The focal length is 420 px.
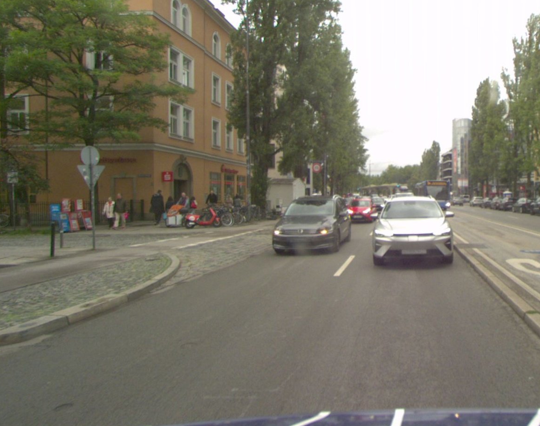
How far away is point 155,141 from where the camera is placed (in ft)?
99.1

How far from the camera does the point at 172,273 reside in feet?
32.9

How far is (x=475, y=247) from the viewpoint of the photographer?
11078 mm

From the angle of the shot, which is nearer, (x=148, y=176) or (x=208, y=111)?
(x=148, y=176)

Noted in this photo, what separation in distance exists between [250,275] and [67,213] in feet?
53.8

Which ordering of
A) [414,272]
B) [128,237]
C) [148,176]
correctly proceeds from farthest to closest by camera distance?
[148,176] → [128,237] → [414,272]

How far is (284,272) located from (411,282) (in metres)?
3.28

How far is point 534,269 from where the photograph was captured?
7.35 m

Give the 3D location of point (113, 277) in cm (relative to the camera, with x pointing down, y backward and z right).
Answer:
(130, -1018, -295)

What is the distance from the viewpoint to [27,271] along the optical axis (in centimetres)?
1166

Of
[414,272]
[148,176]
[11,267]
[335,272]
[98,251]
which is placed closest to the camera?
[414,272]

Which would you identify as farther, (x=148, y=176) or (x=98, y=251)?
(x=148, y=176)

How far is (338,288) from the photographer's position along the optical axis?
25.7 ft

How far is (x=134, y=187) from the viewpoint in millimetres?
30566

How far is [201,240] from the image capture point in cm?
1742

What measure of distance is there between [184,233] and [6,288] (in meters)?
11.9

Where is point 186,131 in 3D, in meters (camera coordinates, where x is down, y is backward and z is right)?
(-5.95, -34.22, -5.47)

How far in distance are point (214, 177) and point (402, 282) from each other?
109ft

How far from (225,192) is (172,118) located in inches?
355

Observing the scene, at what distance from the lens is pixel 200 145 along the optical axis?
35.7 meters

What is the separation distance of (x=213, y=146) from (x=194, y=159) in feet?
12.6

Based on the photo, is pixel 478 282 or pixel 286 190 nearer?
pixel 478 282

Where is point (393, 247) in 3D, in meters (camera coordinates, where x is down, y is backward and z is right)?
(0.72, -8.29, 2.51)
